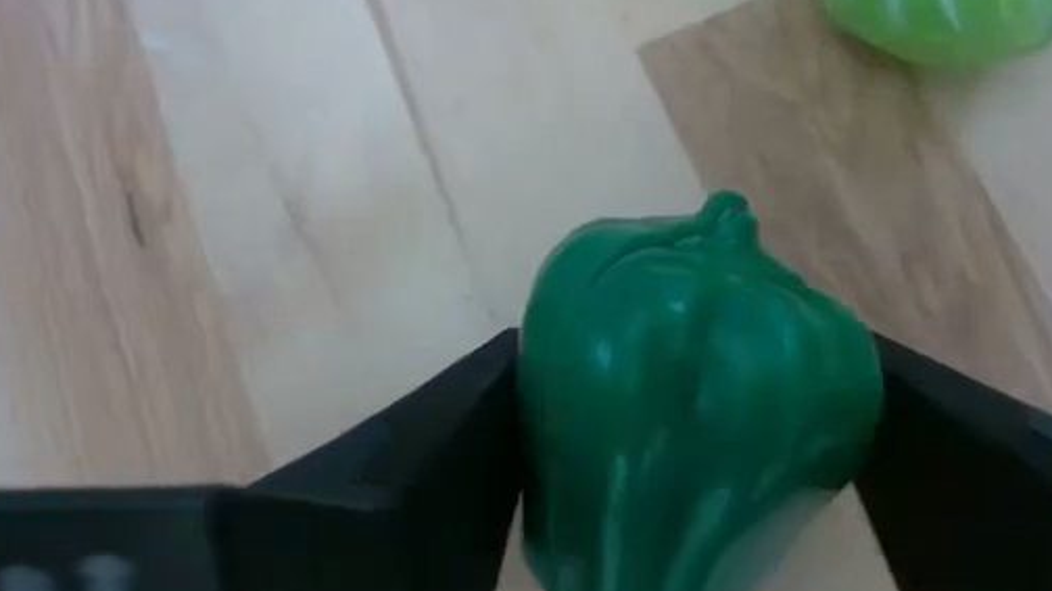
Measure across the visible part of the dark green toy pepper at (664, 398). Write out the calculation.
Actual size ≈ 4.5 cm
Endpoints: (518, 398), (883, 398)
Size in pixels = 883 - 518 = 365 px
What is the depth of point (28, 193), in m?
0.126
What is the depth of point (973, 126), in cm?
12.4
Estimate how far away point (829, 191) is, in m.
0.122
